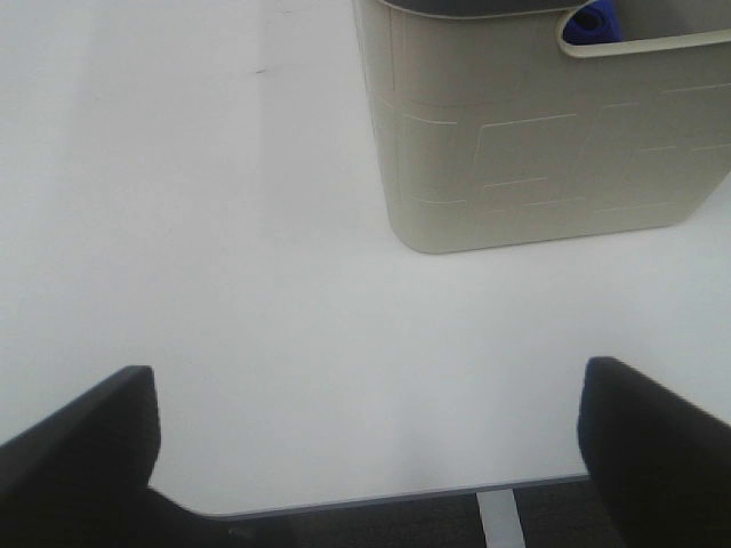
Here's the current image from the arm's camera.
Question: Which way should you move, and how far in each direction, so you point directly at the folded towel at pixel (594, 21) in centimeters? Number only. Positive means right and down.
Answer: (16.3, -8.1)

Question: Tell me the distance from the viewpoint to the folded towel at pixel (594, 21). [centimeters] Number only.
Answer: 39.5

